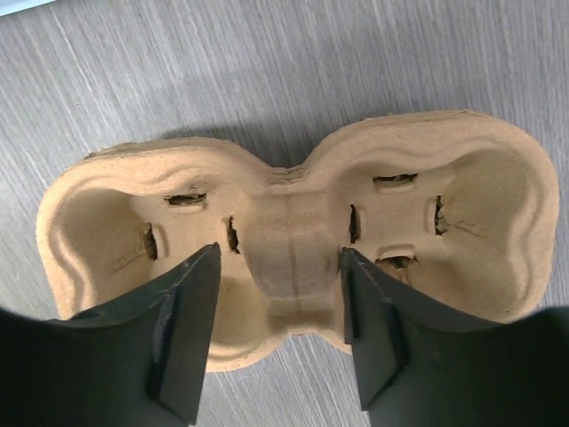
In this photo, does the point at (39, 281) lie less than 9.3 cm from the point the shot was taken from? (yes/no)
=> No
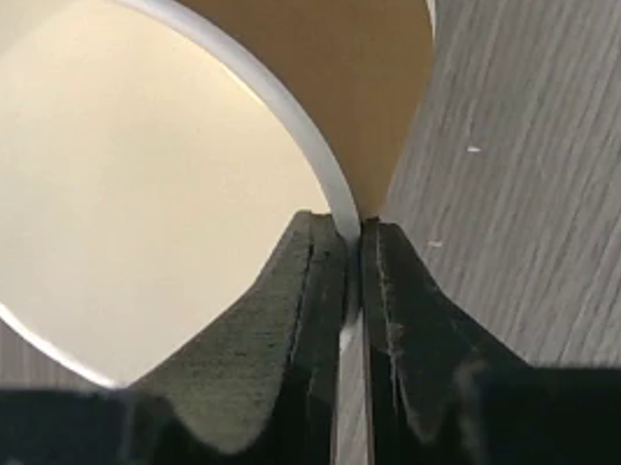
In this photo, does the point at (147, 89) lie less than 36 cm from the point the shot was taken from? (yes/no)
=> Yes
